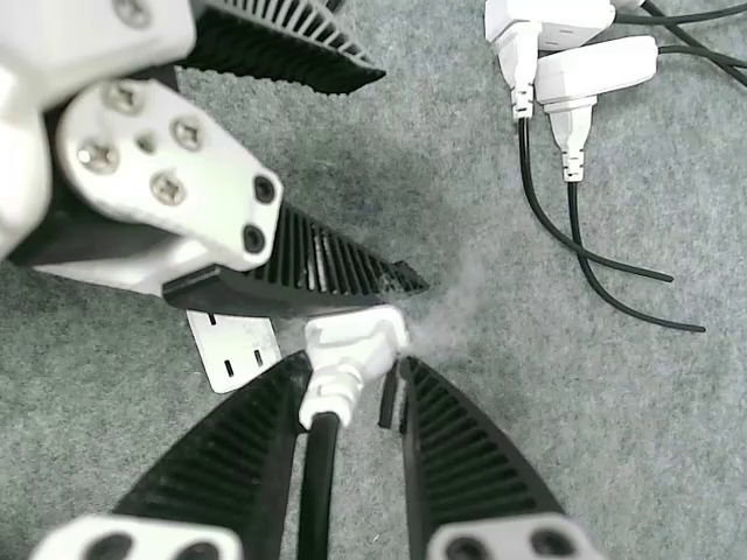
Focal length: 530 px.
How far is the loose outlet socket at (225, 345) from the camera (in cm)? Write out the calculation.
Physical size: about 3.2 cm
Endpoints: (200, 354), (273, 329)
Apparent size = sqrt((273 - 200)^2 + (354 - 329)^2) = 77 px
Distance = focal length * physical size / apparent size = 530 * 3.2 / 77 = 22.0 cm
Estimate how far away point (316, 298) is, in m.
0.134
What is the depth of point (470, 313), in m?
0.266
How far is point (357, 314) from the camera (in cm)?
14.2
